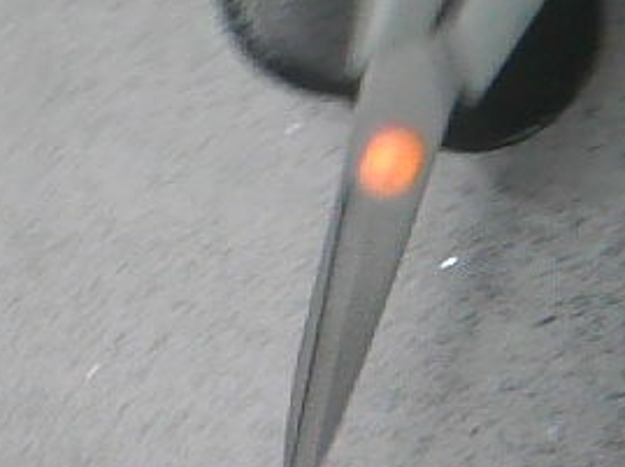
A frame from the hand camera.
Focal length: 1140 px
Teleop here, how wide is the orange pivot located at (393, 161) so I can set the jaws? ~0.4 inches
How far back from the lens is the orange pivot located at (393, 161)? ~8.1 inches
